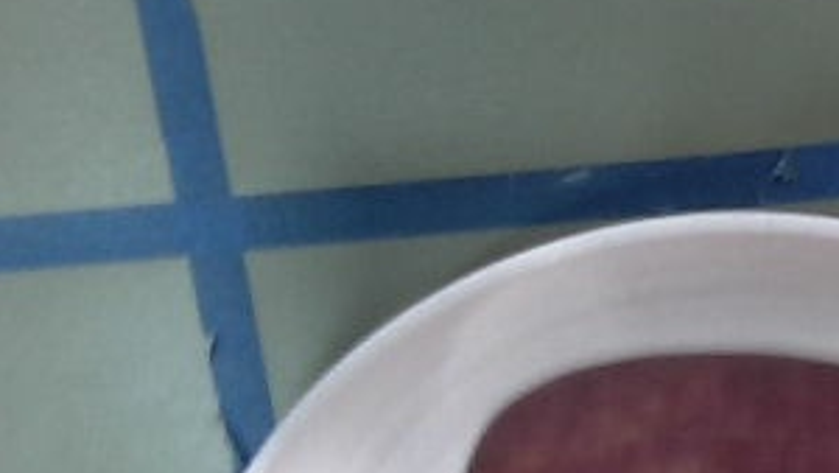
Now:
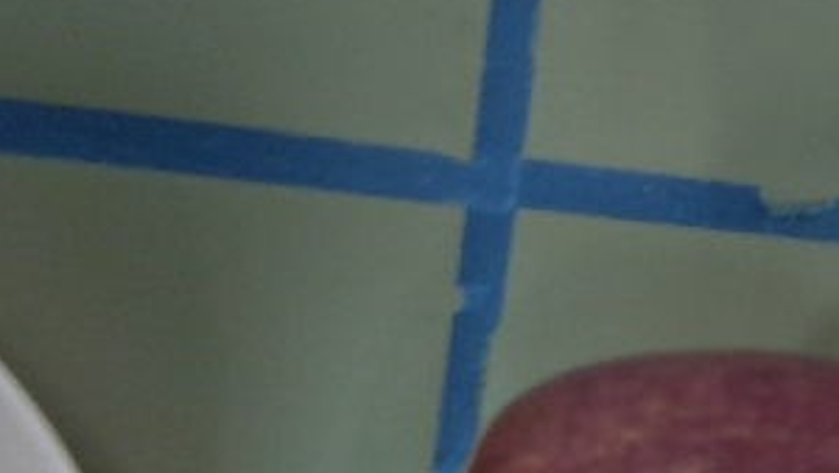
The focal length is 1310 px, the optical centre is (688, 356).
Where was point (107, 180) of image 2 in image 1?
out of view
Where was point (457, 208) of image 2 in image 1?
out of view
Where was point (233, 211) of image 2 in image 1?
out of view
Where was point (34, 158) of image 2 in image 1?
out of view
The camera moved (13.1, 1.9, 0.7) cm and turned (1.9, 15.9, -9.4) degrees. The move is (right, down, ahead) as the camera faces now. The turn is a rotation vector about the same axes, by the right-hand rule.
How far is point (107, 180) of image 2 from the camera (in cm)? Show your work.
Match in image 1: out of view, so can't triangulate
Depth by eye ≈ 24.1 cm
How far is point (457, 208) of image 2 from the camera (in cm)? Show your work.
Match in image 1: out of view, so can't triangulate
Depth by eye ≈ 25.7 cm
